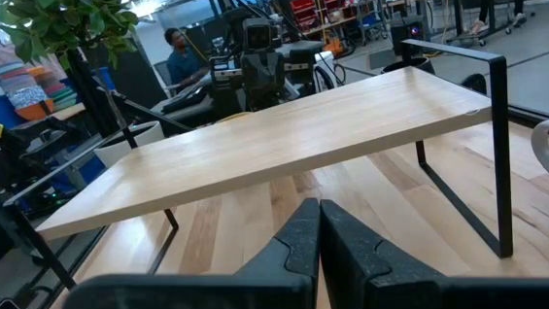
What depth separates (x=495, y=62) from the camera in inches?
7.92

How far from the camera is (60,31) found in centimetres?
52.9

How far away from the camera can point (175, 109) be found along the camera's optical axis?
1406mm

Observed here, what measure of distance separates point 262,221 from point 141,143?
1.084 ft

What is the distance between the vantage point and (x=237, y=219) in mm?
475

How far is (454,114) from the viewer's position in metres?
0.231

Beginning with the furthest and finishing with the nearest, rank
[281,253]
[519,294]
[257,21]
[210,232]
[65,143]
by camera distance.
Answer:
[65,143] > [257,21] > [210,232] > [281,253] > [519,294]

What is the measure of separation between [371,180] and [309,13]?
3.079 m

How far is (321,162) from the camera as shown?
0.822 ft

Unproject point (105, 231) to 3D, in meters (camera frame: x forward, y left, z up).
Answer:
(0.570, 0.301, -0.138)

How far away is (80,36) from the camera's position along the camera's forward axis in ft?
1.824

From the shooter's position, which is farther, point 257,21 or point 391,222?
point 257,21

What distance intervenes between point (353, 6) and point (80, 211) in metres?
3.412

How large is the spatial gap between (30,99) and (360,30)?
9.802ft

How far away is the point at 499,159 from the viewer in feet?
0.752

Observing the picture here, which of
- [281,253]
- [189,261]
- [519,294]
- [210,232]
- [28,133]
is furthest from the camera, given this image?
[28,133]

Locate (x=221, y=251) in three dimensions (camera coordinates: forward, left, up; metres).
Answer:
(0.417, 0.070, -0.128)

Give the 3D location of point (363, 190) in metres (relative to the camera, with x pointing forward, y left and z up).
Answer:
(0.434, -0.126, -0.051)

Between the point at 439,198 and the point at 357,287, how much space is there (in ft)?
1.177

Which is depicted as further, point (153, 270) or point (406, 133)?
point (153, 270)

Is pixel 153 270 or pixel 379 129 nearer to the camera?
pixel 379 129

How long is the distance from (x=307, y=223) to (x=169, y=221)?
499mm

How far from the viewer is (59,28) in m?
0.527
